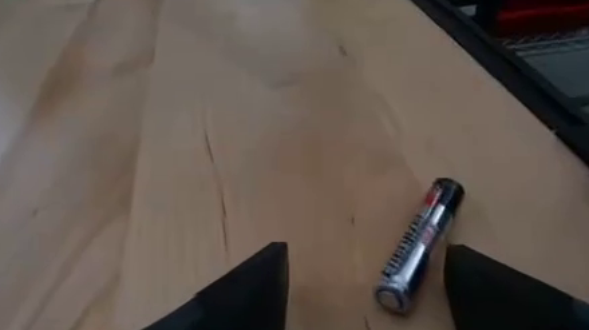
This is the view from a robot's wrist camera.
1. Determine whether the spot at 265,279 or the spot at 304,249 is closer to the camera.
the spot at 265,279
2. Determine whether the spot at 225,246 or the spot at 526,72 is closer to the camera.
the spot at 225,246
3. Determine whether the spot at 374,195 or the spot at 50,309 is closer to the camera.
the spot at 50,309
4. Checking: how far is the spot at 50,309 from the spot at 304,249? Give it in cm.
about 6.8 cm
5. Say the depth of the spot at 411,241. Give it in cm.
about 11.2 cm
